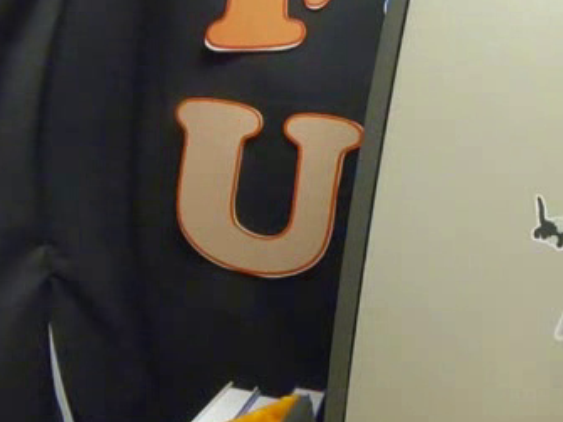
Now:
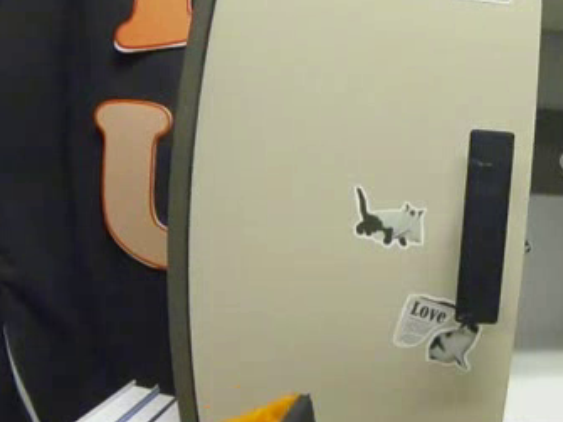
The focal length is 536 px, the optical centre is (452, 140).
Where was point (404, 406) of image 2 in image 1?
[551, 396]
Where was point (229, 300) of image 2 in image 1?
[402, 298]
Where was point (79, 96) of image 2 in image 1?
[155, 92]
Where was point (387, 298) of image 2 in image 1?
[553, 296]
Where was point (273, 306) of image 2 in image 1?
[445, 304]
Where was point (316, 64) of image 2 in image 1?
[505, 83]
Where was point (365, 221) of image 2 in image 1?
[542, 226]
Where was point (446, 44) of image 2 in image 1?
out of view
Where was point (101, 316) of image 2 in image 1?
[155, 317]
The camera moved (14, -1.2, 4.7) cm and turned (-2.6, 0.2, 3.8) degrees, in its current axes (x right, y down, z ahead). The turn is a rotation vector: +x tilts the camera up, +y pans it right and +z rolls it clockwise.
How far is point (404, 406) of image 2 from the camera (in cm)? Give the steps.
Match in image 1: (551, 396)
Lens distortion: too large to triangulate
Depth: about 38.0 cm
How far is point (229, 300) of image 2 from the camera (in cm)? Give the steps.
Match in image 1: (402, 298)
Lens distortion: too large to triangulate
Depth: about 37.5 cm
